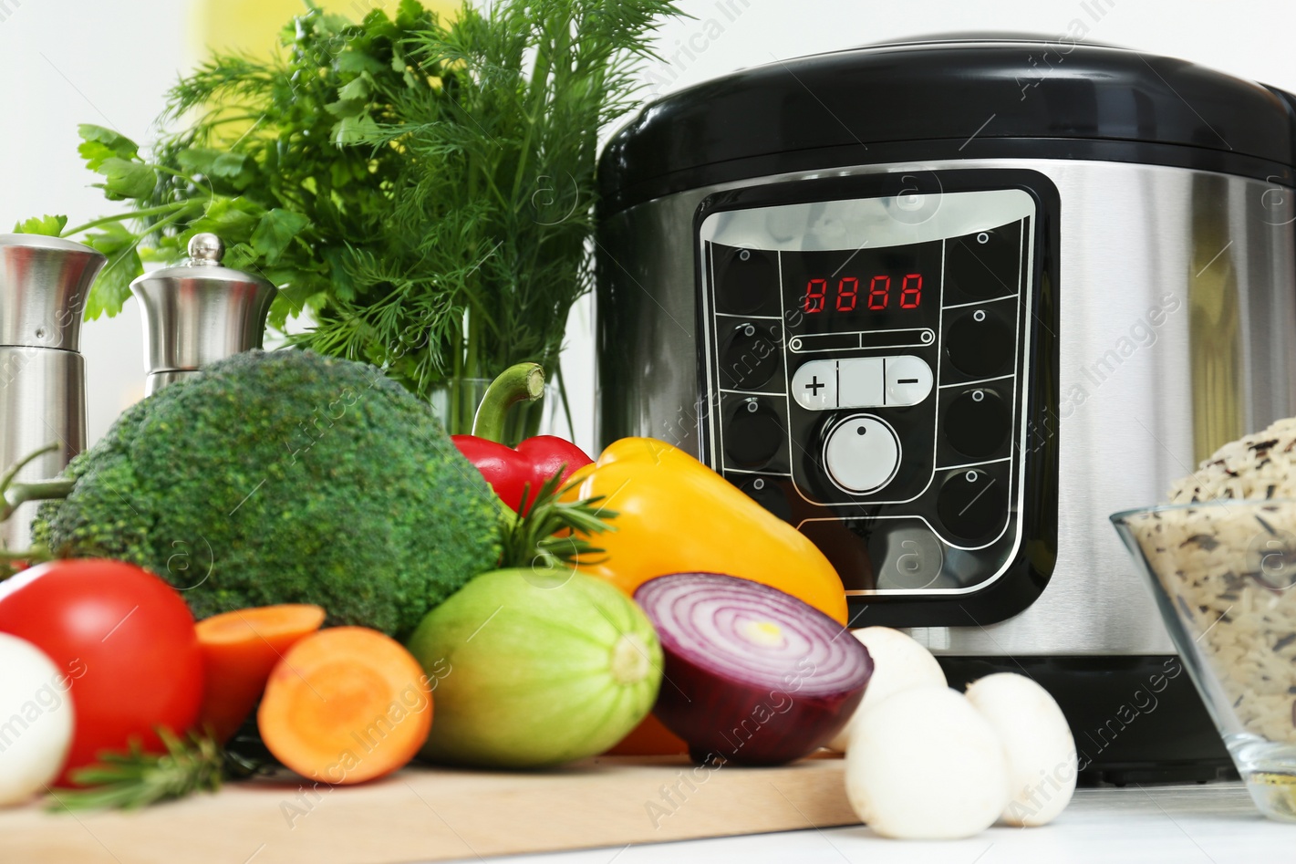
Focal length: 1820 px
How much distance lies between the black cooker lid at pixel (974, 116) and point (844, 668), point to point?
1. 34.3 centimetres 2. 22.0 centimetres 3. 83.2 centimetres 4. 53.4 centimetres
=> 2
When you look at this picture and think about how far things are from the camera, which would you say is nearer, point (1210, 665) or the rosemary sprig at pixel (153, 774)?
1. point (1210, 665) 2. the rosemary sprig at pixel (153, 774)
=> 2
Is it point (844, 668) or the black cooker lid that's farther from the camera?
1. point (844, 668) 2. the black cooker lid
=> 2
How far is the broccoli floret from where the picture was taken?
1. 31.0 centimetres 2. 55.6 centimetres
=> 2
What's the depth to the multi cooker?
1. 66.4 centimetres 2. 35.6 centimetres 3. 19.1 centimetres
=> 1
Tell me the distance from the camera to the red onion half at pixel (751, 667).
1. 55.9 centimetres 2. 6.6 centimetres 3. 27.4 centimetres 4. 13.4 centimetres
=> 1
